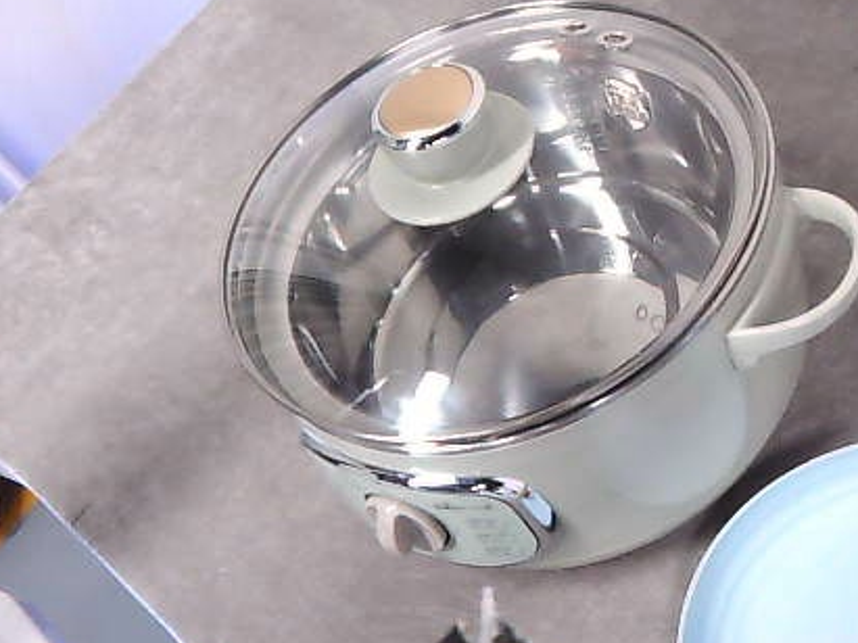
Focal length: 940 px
Q: To put the lid where the light-blue plate at pixel (825,602) is, should it go right or left in the photo?
A: Right.
Q: At a 300mm opening, is the lid narrow enough for the gripper fingers?
A: Yes.
Q: Which way in the image, up or down, should the robot move the lid to put it at the light-blue plate at pixel (825,602)?
A: Down.
